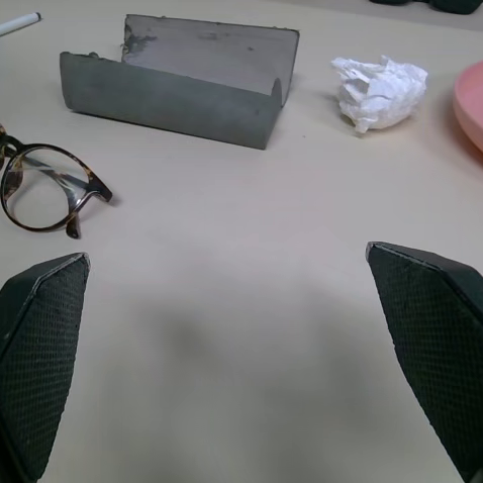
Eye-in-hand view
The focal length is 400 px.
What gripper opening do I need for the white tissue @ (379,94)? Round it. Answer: ~6 cm
